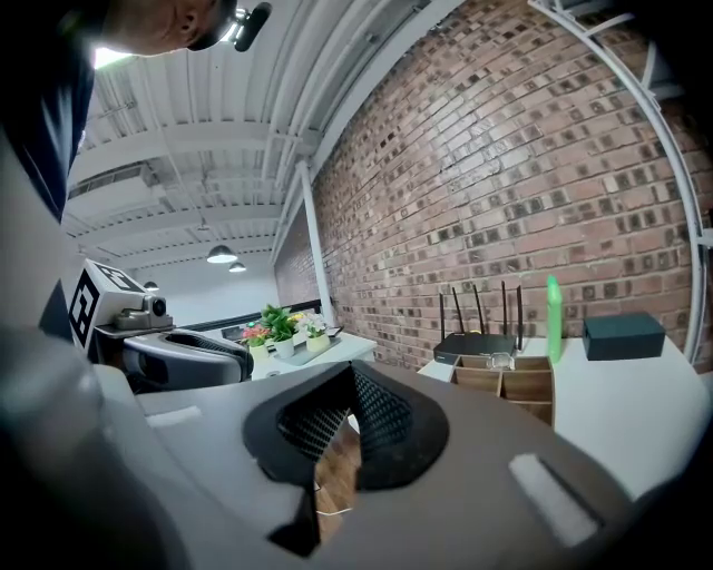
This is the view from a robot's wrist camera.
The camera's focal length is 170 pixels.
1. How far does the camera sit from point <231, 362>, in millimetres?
102 millimetres
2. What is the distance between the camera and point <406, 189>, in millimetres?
787 millimetres
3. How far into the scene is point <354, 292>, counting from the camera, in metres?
1.358 metres
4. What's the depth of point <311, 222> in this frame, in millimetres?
1531 millimetres
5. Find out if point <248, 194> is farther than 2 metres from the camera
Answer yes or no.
Yes
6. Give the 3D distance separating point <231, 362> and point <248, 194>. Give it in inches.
127.9 inches
